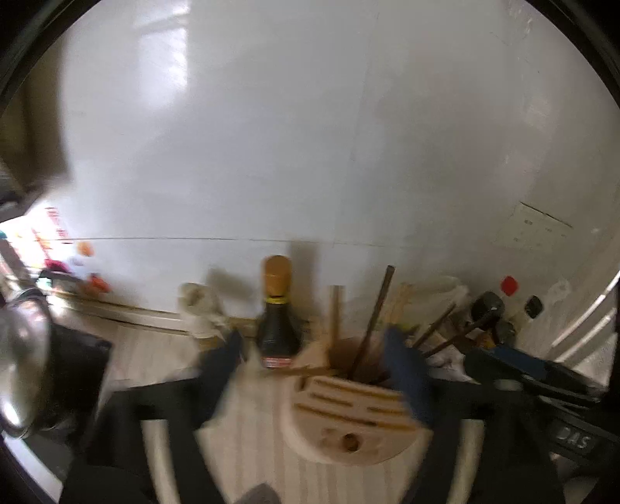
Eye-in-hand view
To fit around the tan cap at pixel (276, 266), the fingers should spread 2.8 cm.
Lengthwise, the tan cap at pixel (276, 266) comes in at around 4.4 cm.
